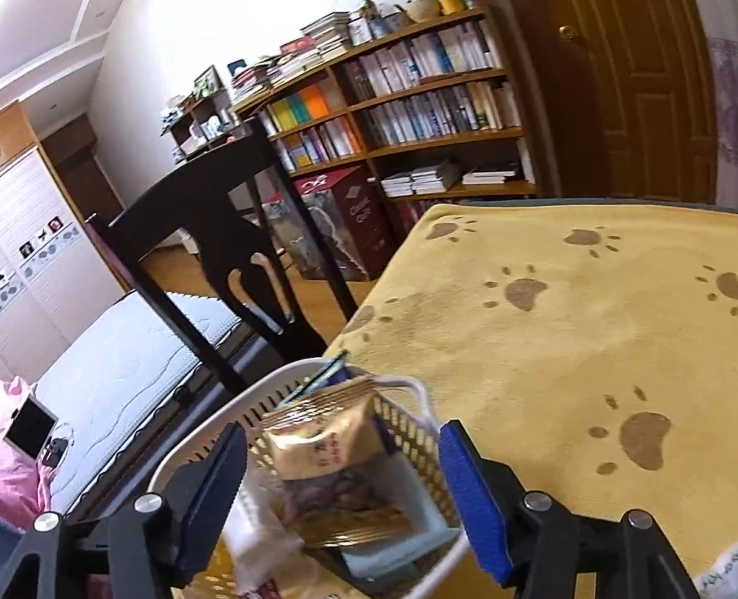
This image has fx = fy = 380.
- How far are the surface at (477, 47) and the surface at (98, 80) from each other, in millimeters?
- 4475 mm
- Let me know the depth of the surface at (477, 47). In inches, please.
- 47.7 in
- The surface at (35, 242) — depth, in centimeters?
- 256.2 cm
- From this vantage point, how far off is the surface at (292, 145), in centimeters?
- 211.7 cm
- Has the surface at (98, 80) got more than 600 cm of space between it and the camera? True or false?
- false
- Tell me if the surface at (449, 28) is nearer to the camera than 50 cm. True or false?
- false
